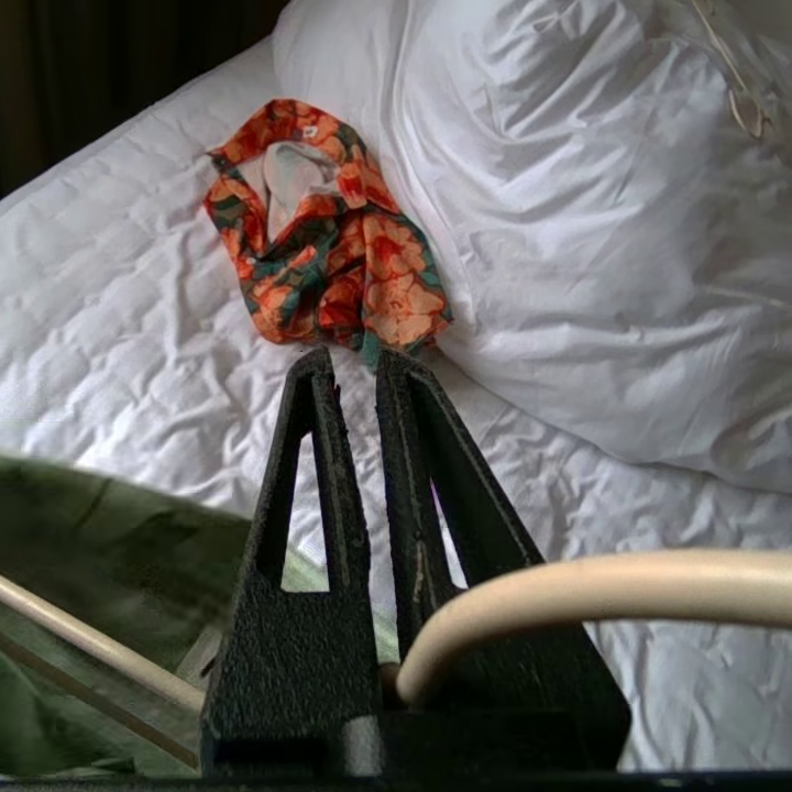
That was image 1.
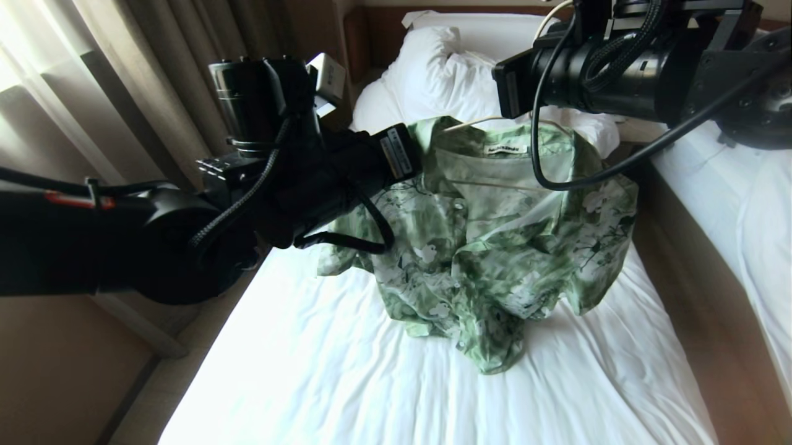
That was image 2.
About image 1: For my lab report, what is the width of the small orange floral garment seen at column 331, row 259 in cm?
22.2
